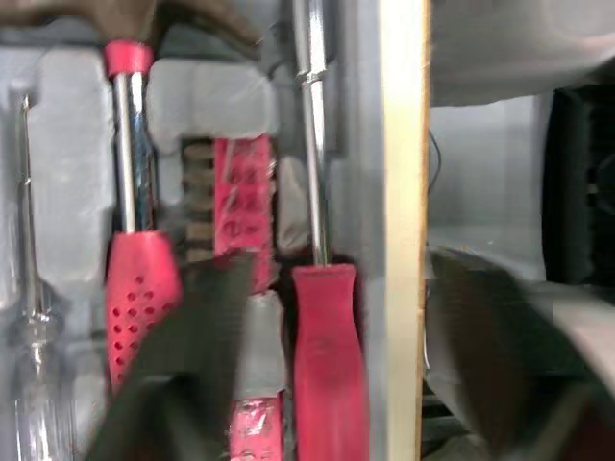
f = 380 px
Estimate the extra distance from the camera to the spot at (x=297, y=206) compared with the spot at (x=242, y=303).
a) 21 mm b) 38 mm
a) 21 mm
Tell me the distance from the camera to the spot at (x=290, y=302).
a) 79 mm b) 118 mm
b) 118 mm
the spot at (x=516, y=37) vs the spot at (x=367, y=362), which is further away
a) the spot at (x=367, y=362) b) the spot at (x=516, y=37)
b) the spot at (x=516, y=37)
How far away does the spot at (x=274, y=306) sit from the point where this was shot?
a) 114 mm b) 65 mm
a) 114 mm
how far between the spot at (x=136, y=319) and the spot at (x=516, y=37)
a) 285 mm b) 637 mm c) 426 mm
a) 285 mm
